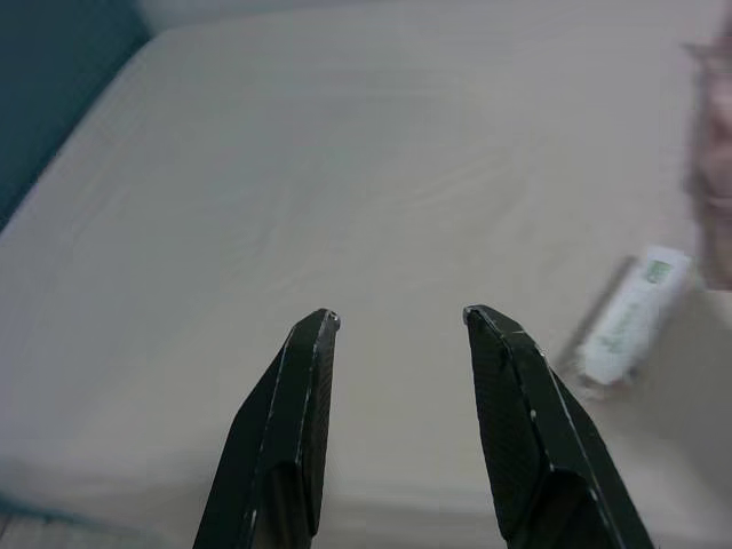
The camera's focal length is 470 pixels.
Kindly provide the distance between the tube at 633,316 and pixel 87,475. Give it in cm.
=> 46 cm
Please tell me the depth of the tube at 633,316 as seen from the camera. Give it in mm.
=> 335 mm
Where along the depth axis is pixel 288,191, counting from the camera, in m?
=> 0.54 m
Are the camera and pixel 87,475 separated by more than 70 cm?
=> No
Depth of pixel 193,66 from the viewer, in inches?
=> 31 in
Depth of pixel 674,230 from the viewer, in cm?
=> 41 cm
